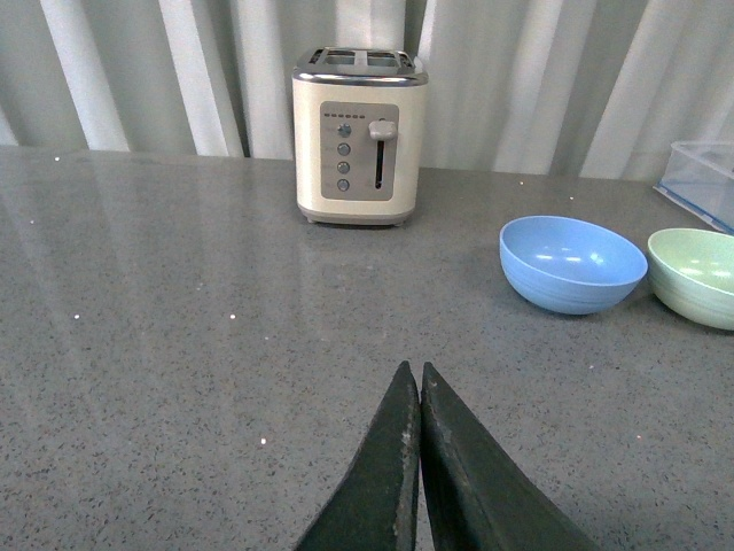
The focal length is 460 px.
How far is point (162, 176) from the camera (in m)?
0.733
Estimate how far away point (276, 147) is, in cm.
79.6
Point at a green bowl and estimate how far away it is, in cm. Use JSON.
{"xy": [692, 261], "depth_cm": 49.8}
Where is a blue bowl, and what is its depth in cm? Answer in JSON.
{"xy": [571, 266], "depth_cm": 49.1}
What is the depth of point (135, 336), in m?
0.394
